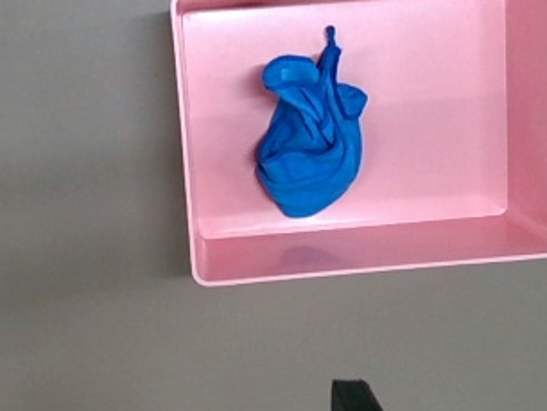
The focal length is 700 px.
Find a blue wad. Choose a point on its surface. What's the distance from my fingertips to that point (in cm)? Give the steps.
Where the fingertips would meet: pixel (127, 395), depth ≈ 16.4 cm
Blue wad: pixel (314, 142), depth ≈ 60.2 cm
Forward = object depth - fingertip depth = 60.2 - 16.4 = 43.8 cm
Right of the fingertips ≈ 13.4 cm
Down from the fingertips ≈ -6.0 cm
Straight-line distance = √(forward² + right² + down²) = √(43.8² + 13.4² + (-6.0)²) = 46.2 cm
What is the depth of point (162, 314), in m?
0.681
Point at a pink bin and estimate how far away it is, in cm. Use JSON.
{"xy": [375, 259], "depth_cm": 59.9}
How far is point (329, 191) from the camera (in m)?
0.638
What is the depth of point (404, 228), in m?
0.656
